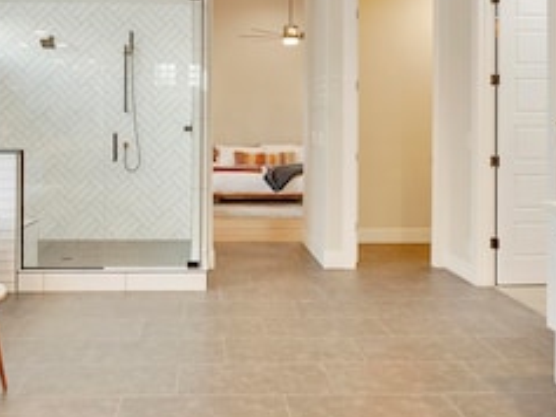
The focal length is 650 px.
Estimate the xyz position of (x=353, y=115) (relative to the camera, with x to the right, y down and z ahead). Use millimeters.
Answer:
(564, -741, 5056)

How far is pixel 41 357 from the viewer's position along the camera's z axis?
325cm

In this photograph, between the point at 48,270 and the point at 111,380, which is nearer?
the point at 111,380

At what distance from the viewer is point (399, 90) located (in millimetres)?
6425

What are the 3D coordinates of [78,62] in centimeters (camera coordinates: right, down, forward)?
(-153, -113, 475)

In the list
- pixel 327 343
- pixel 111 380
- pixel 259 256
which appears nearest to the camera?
pixel 111 380

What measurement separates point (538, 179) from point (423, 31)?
2.35 meters

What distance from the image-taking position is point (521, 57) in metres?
4.60

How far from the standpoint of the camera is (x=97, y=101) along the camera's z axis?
15.8ft

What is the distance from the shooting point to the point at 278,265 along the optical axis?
5.37 meters

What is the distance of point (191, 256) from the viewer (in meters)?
4.70

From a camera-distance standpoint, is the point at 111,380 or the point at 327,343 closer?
the point at 111,380

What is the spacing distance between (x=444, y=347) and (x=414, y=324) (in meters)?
0.38

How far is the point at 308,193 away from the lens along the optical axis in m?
5.72

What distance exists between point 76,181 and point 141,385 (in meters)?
2.37

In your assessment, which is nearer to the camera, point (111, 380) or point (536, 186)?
point (111, 380)

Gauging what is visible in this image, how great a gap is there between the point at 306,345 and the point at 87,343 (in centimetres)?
114

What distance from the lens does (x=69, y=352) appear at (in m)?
3.33

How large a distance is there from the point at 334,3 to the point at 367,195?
2177mm

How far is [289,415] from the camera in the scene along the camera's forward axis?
2.72 metres

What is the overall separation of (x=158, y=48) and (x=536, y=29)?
8.88 feet

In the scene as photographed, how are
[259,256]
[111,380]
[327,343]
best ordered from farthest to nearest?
[259,256] → [327,343] → [111,380]

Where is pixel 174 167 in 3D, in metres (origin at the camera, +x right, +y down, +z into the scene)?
(-0.79, -0.32, 4.82)
